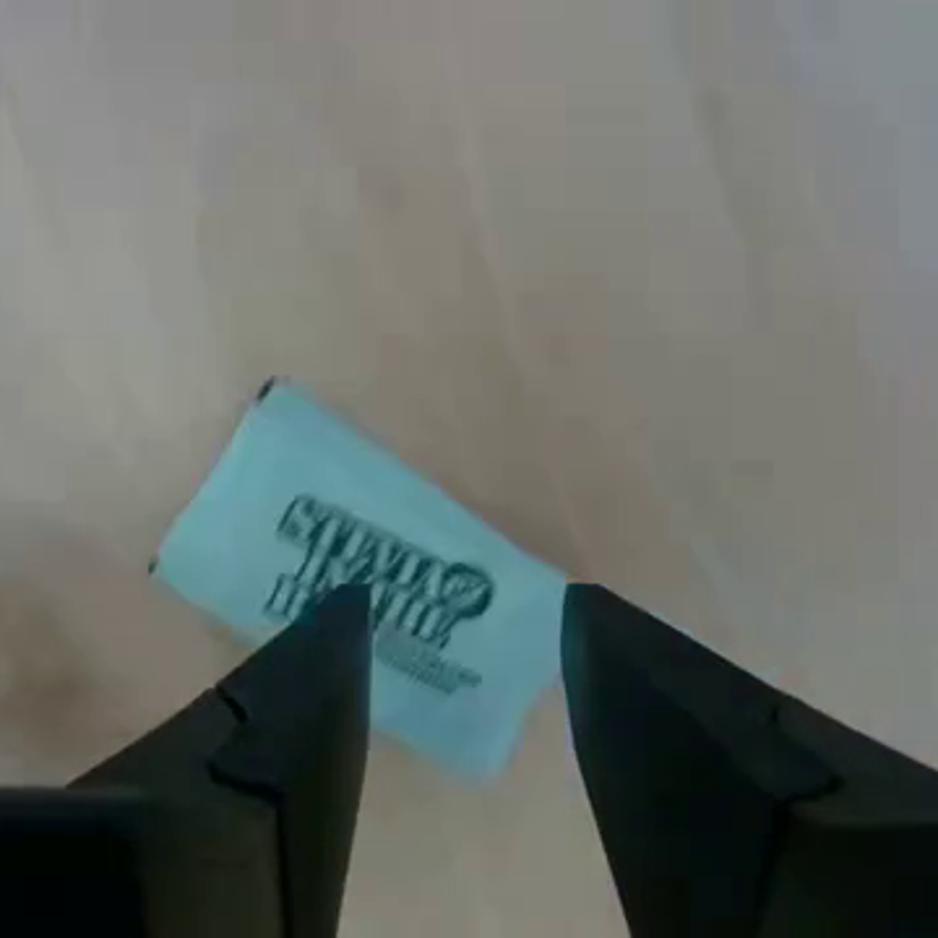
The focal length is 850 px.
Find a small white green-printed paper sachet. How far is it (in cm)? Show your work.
Pixel: (313, 517)
Opposite edges: (211, 472), (541, 692)
Size in the image = √((541 - 211)² + (692 - 472)²) = 397 px
Actual size ≈ 6.4 cm
Distance from the camera = focal length · actual size / size in the image = 850 · 6.4 / 397 = 13.7 cm
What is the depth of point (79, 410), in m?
0.131
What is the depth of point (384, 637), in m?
0.135
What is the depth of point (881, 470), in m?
0.137
